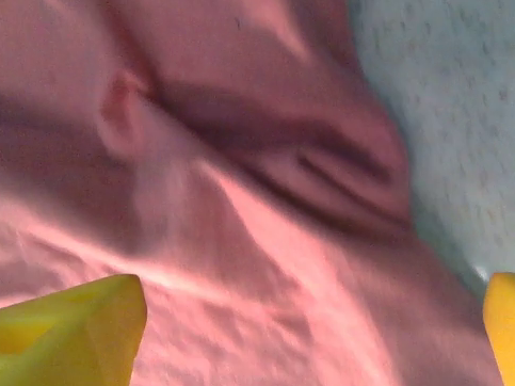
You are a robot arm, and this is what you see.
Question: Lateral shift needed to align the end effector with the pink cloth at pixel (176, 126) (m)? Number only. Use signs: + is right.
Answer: -0.054

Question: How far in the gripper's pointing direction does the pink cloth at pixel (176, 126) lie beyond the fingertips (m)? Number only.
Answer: 0.083

